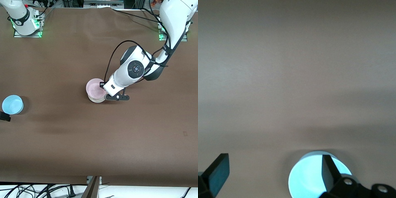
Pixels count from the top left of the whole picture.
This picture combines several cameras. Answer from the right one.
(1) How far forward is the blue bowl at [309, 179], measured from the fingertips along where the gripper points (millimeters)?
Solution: 160 millimeters
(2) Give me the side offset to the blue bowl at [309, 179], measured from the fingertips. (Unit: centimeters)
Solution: 5.9 centimeters right
